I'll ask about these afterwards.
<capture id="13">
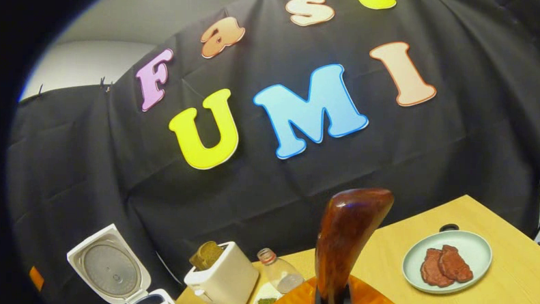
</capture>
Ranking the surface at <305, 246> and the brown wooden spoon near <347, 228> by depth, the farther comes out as the surface at <305, 246>.
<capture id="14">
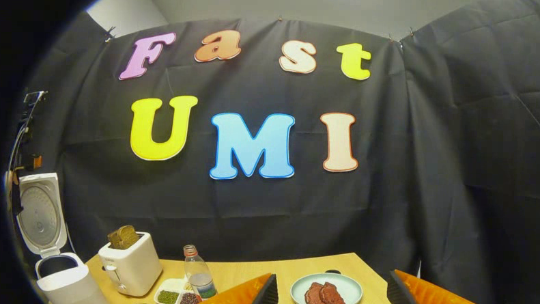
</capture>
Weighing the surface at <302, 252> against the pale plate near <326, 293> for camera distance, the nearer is the pale plate near <326, 293>.
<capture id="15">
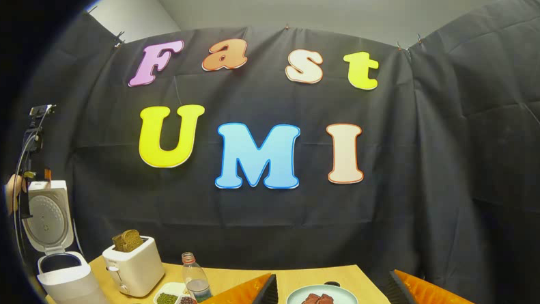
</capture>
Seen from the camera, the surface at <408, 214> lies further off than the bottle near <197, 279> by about 0.36 m.
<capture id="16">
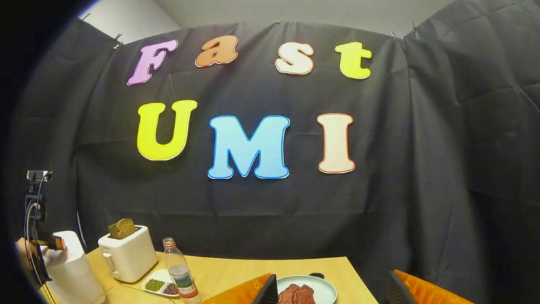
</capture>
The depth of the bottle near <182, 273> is 0.45 m.
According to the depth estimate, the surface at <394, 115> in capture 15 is 0.96 m from the camera.
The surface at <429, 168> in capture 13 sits 0.63 m from the camera.
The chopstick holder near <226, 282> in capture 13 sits 0.50 m from the camera.
